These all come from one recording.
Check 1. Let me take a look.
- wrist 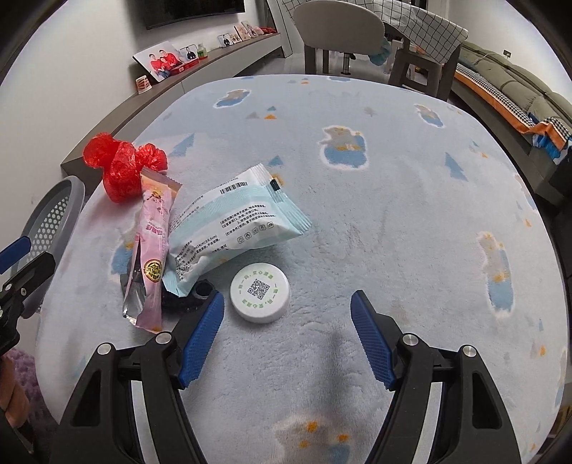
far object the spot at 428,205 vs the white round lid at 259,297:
The spot at 428,205.
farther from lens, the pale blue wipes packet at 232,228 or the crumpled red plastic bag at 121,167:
The crumpled red plastic bag.
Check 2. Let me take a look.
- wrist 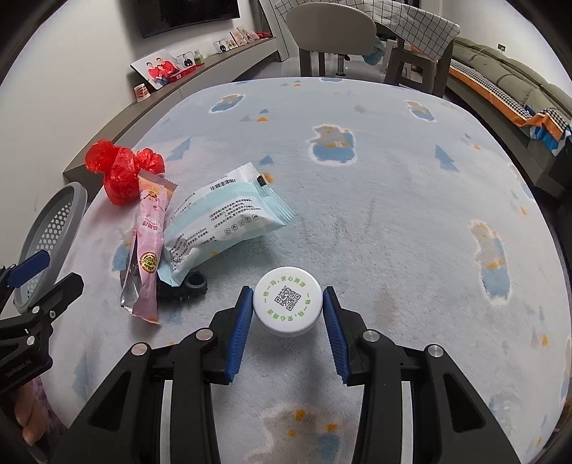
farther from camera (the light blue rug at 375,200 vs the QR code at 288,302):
The light blue rug.
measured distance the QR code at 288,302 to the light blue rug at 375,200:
0.125 m.
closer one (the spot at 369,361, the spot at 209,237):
The spot at 369,361.
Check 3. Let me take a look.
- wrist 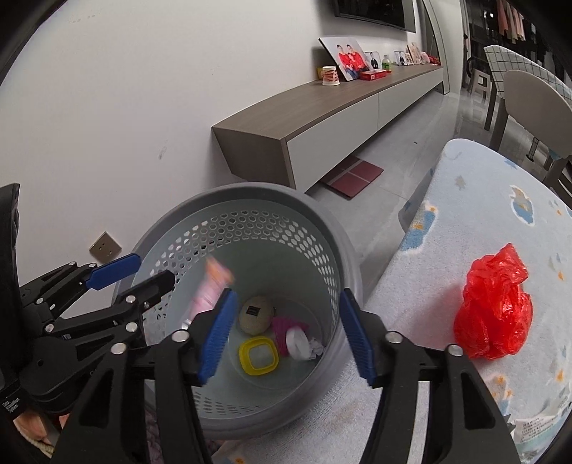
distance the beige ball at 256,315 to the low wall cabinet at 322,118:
0.505 m.
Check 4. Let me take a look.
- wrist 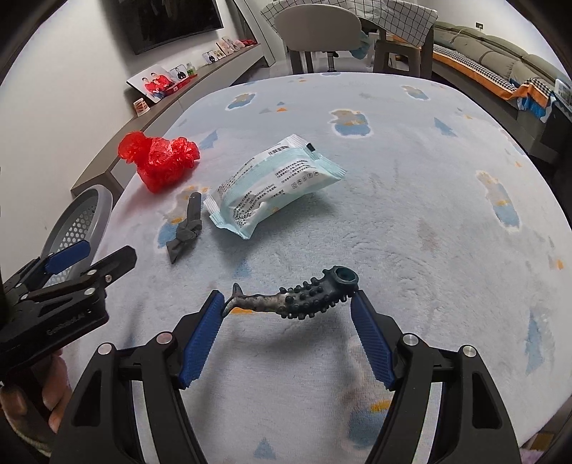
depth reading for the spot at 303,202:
0.189 m.
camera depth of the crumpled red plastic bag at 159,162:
0.206 m.
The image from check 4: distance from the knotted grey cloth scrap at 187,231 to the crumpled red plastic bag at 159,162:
0.107 m.
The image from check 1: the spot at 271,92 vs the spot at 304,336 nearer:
The spot at 304,336.
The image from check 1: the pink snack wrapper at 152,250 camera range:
0.124 m.
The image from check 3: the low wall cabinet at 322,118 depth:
0.513 m.
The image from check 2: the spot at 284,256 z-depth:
0.162 m.
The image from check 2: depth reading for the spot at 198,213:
0.141 m.
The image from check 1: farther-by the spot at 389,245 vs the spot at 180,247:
0.026 m.
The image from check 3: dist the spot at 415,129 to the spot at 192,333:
1.605 m.
